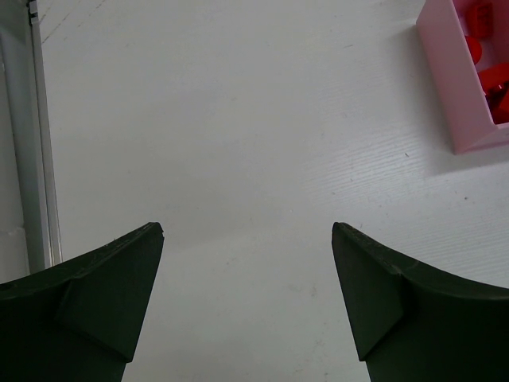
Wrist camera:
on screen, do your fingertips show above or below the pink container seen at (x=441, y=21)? below
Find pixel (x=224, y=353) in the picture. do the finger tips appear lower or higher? higher
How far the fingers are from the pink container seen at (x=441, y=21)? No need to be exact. 31 cm
